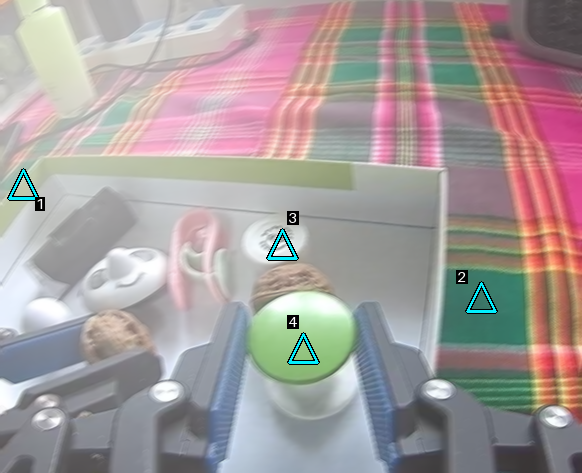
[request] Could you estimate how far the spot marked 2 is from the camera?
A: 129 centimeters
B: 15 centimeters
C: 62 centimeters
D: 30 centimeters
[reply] B
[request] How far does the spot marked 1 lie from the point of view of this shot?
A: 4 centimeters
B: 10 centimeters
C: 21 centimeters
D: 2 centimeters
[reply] C
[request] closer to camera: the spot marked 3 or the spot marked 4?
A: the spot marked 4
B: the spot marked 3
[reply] A
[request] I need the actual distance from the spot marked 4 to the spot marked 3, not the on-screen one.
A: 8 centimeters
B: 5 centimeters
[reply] B
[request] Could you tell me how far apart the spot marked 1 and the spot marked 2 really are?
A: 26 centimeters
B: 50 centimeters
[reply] A
